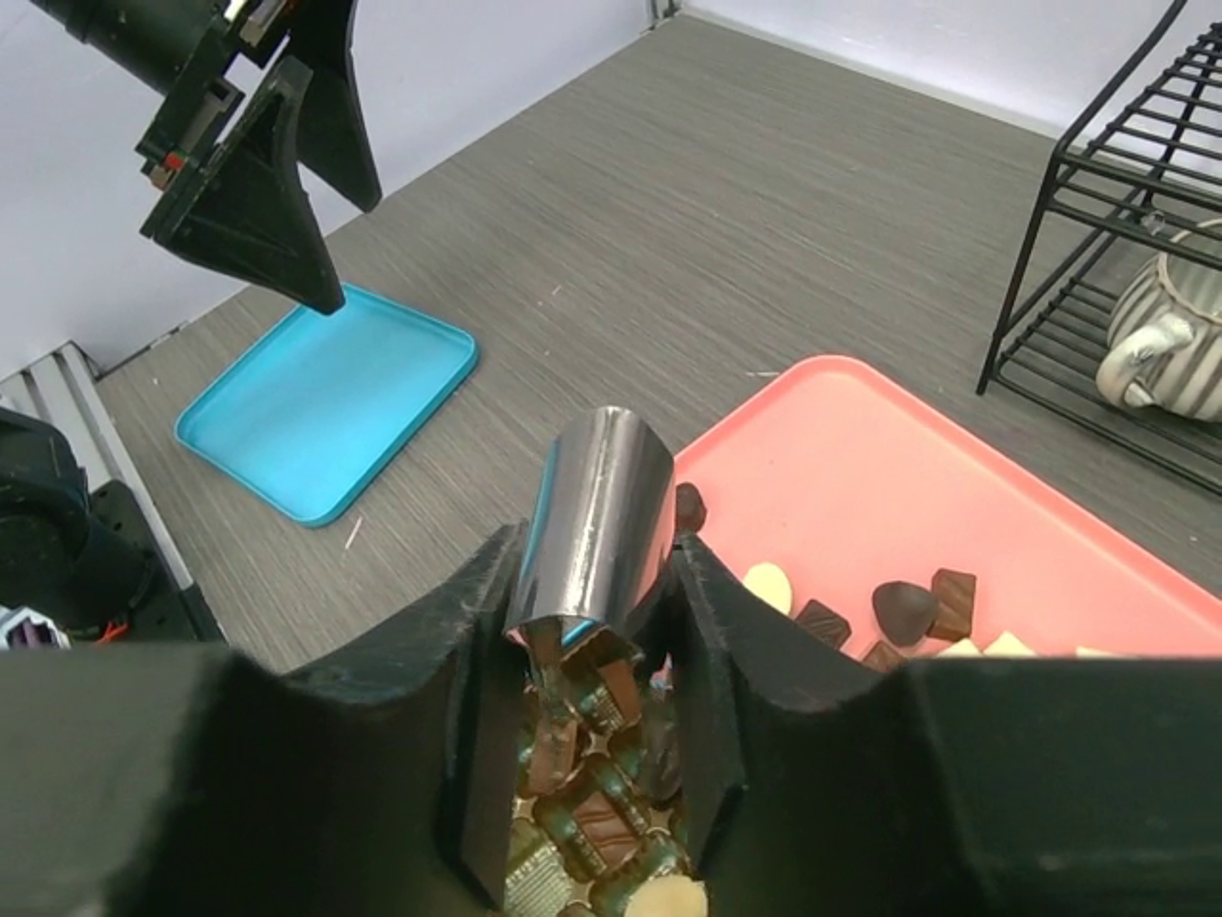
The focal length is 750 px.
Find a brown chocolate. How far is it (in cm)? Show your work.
Pixel: (905, 606)
Edges: (905, 583), (905, 646)
Size in pixels = 646 − 583 = 63 px
Physical size ≈ 3.1 cm
Distance = focal length × physical size / size in pixels = 750 × 3.1 / 63 = 36.9 cm
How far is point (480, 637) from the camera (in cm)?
8.9
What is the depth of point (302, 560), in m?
0.488
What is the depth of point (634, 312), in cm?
55.9
